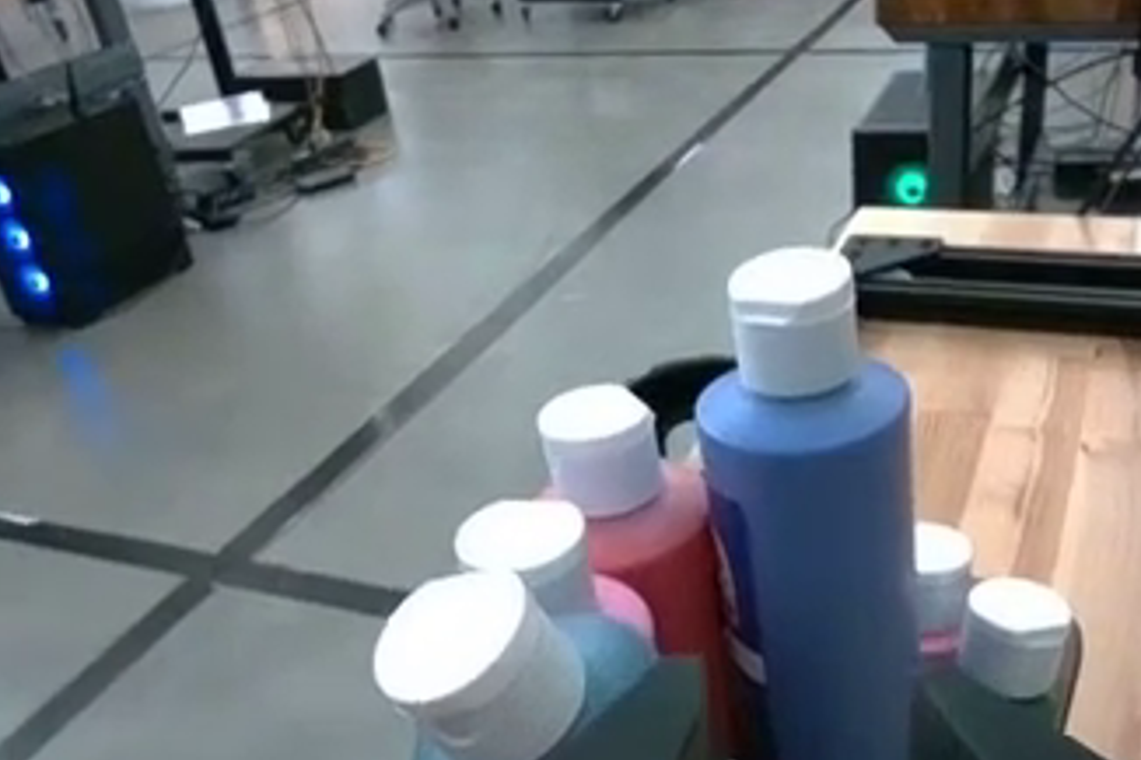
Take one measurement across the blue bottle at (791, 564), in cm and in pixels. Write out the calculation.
Real size ≈ 4.4 cm
Endpoints: (725, 567), (910, 559)
Size in the image = √((910 - 725)² + (567 - 559)²) = 185 px
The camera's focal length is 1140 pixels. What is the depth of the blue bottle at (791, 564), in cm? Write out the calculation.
Distance from the camera = focal length · real size / size in the image = 1140 · 4.4 / 185 = 27.1 cm
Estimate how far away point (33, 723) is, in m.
1.730
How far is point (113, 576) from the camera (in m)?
2.038
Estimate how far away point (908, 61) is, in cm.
443.7
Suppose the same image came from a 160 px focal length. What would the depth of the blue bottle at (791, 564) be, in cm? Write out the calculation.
Distance from the camera = focal length · real size / size in the image = 160 · 4.4 / 185 = 3.8 cm
